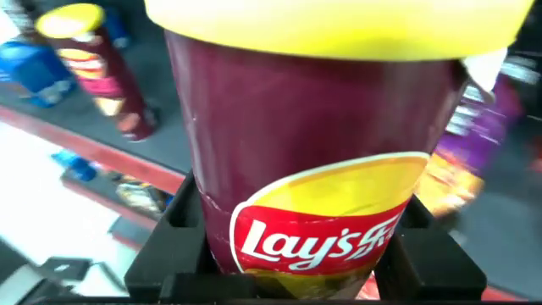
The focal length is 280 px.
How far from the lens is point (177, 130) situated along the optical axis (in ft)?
1.633

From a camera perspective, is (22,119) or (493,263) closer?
(493,263)

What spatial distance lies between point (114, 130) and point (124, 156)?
0.225 ft

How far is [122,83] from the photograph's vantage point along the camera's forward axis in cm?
41.3

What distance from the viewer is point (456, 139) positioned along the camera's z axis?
282mm

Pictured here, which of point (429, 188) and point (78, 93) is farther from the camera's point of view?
point (78, 93)

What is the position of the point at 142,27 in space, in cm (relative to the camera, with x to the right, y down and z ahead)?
(-31.6, -30.8, 68.3)

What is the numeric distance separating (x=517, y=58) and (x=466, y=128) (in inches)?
2.99

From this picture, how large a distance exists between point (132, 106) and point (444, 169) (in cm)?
43.8

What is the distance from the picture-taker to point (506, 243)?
0.338m

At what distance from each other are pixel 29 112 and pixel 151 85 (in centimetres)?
25.2

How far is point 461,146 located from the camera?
28.1 cm

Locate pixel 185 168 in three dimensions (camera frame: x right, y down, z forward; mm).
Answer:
(-137, 27, 446)

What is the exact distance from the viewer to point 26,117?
56.0 cm

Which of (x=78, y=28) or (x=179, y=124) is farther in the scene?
(x=179, y=124)

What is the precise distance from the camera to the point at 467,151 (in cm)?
28.2

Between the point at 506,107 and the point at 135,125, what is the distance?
503 mm

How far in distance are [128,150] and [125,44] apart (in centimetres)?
33.9

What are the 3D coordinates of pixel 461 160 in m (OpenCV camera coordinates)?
(0.194, 0.009, 0.280)

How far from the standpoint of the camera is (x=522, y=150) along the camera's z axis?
1.356 feet

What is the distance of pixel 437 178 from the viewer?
28.1cm
